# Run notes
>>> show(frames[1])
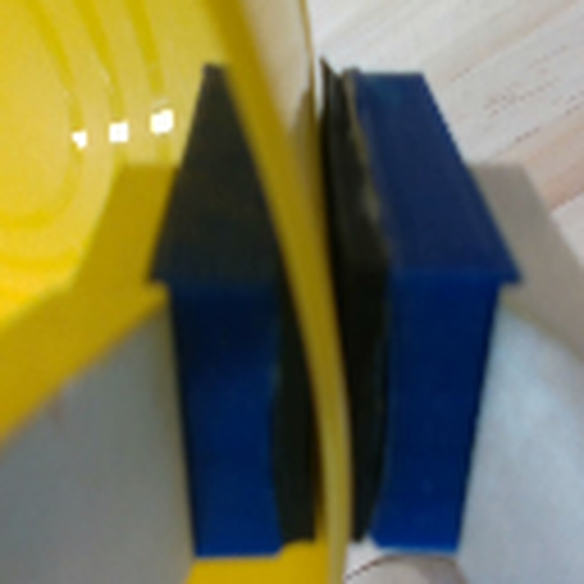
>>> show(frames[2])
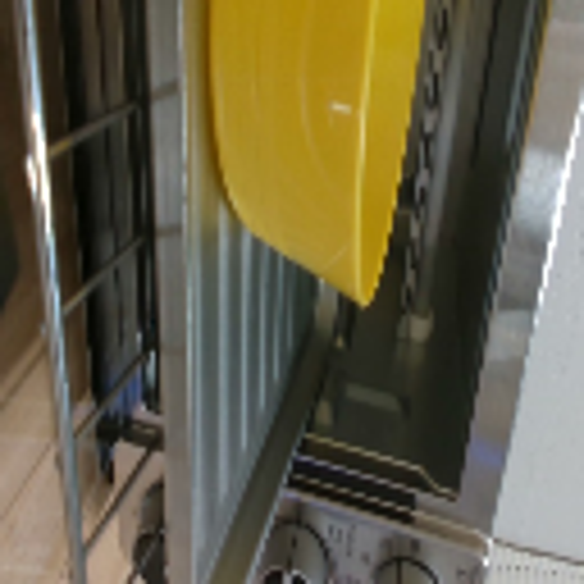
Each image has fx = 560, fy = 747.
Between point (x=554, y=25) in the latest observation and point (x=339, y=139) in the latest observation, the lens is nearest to point (x=339, y=139) in the latest observation.
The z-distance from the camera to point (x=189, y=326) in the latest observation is 16.2 cm.
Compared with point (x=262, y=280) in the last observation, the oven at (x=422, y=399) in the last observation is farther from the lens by 9.5 cm.
